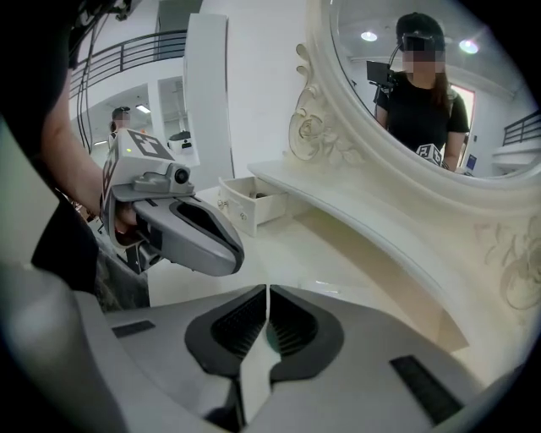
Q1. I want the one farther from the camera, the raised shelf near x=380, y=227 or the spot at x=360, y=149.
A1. Of the two, the raised shelf near x=380, y=227 and the spot at x=360, y=149, the farther is the spot at x=360, y=149.

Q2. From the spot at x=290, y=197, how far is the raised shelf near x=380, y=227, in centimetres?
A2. The Euclidean distance from the spot at x=290, y=197 to the raised shelf near x=380, y=227 measures 18.3 cm.

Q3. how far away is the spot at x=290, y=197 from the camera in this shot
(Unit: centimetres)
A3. The spot at x=290, y=197 sits 27.8 cm from the camera.

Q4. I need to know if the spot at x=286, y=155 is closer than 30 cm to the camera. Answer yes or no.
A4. No.

